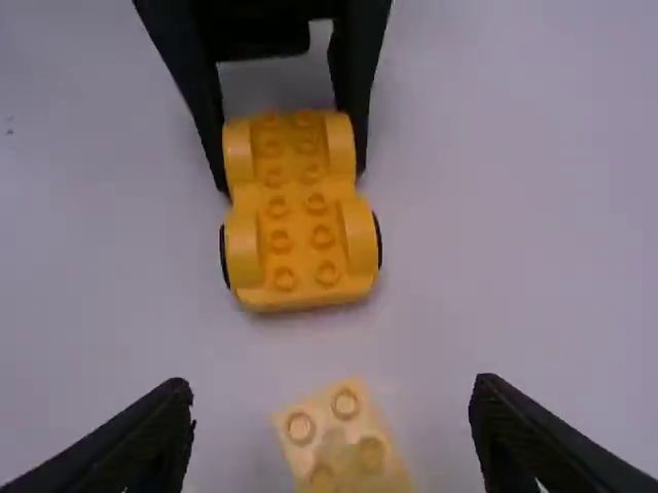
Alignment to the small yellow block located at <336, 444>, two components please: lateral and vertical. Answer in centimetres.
right 0.1 cm and down 4.0 cm
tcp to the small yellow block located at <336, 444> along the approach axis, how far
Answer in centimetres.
2.0 cm
